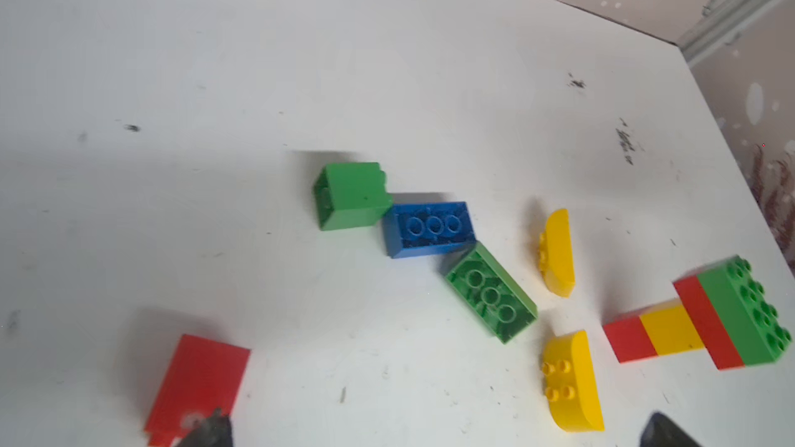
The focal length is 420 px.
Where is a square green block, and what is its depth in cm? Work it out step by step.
Position in the image: (350, 194)
Opposite edges: (314, 198), (385, 191)
Apparent span = √((385 - 314)² + (198 - 191)²) = 71 px
True span ≈ 4.7 cm
Distance = focal length × true span / apparent span = 420 × 4.7 / 71 = 27.8 cm
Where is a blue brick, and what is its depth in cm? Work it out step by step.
Position in the image: (421, 228)
Opposite edges: (426, 203), (431, 254)
Apparent span = √((431 - 426)² + (254 - 203)²) = 51 px
True span ≈ 3.6 cm
Distance = focal length × true span / apparent span = 420 × 3.6 / 51 = 29.6 cm
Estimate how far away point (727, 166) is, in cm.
64.8
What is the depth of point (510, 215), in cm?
37.3
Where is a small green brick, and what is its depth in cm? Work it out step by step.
Position in the image: (757, 335)
Opposite edges: (723, 324), (766, 301)
Apparent span = √((766 - 723)² + (324 - 301)²) = 49 px
True span ≈ 3.4 cm
Distance = focal length × true span / apparent span = 420 × 3.4 / 49 = 29.1 cm
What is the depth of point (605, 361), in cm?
35.7
